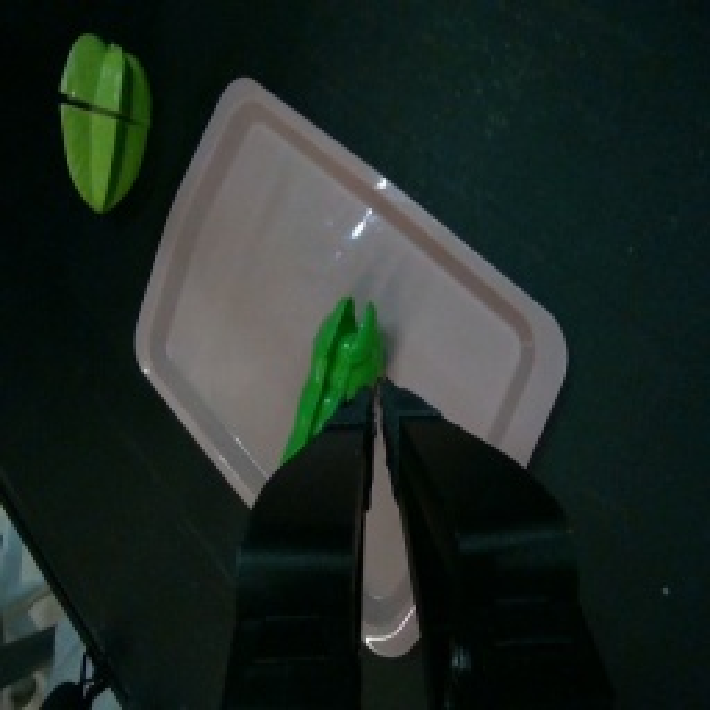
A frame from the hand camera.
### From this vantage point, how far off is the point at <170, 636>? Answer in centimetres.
Close to 27.2 centimetres.

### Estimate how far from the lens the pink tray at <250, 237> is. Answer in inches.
Roughly 10.2 inches.

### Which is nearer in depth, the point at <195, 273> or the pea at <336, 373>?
The nearer one is the pea at <336, 373>.

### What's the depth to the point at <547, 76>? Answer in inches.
Around 7.9 inches.

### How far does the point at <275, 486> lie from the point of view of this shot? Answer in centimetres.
Roughly 8.6 centimetres.

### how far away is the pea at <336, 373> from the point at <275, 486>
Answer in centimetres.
Roughly 12.3 centimetres in a straight line.

